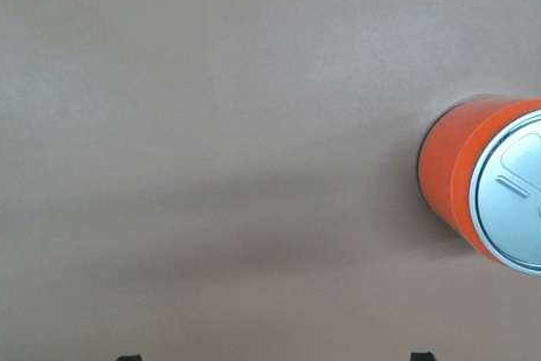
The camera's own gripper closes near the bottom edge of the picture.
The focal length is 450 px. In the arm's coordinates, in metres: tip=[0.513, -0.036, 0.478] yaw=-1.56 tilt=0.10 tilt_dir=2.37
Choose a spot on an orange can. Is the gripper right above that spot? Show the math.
Orange can: at (536, 179)
Where the gripper would land: (321, 174)
Error right in the image ≈ 0.208 m
Error up in the image ≈ 0.025 m
Image right, in the arm's axes = (cos(yaw), sin(yaw)) = (cos(-1.56), sin(-1.56)) = (0.011, -1.000)
Image up, in the arm's axes = (-sin(yaw), cos(yaw)) = (1.000, 0.011)
Move = error right × image right + error up × image up = 0.208 × (0.011, -1.000) + 0.025 × (1.000, 0.011) = (0.027, -0.208) m
Goal = tip + move = (0.513, -0.036) + (0.027, -0.208) = (0.540, -0.244) m
Length of the move = √(0.027² + (-0.208)²) = 0.210 m
Lined up (within 0.02 m)? 0.210 ≥ 0.02, so no
